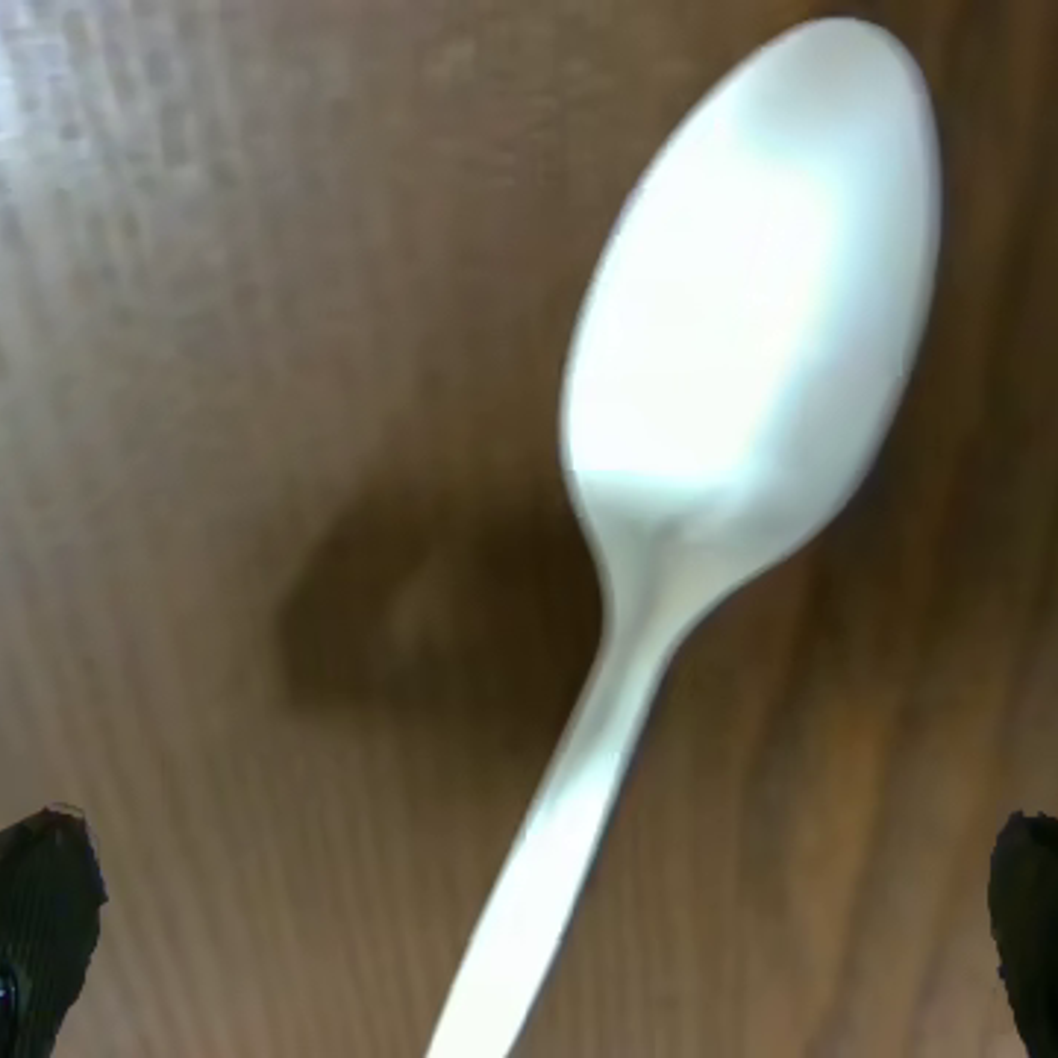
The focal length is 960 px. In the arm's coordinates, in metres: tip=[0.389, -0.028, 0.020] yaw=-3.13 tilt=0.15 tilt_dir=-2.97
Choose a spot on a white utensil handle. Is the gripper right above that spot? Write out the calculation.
White utensil handle: pixel (556, 847)
Going straight down, the gripper lands at: (490, 691)
Offset right in the picture ≈ 0.009 m
Offset up in the picture ≈ -0.025 m
Picture right, in the arm's axes = (cos(yaw), sin(yaw)) = (cos(-3.13), sin(-3.13)) = (-1.000, -0.012)
Picture up, in the arm's axes = (-sin(yaw), cos(yaw)) = (0.012, -1.000)
Move = offset right * picture right + offset up * picture up = 0.009 * (-1.000, -0.012) + (-0.025) * (0.012, -1.000) = (-0.009, 0.025) m
Goal = tip + move = (0.389, -0.028) + (-0.009, 0.025) = (0.380, -0.003) m
Distance to move = sqrt((-0.009)^2 + 0.025^2) = 0.027 m
Lined up (within 0.02 m)? 0.027 >= 0.02, so no
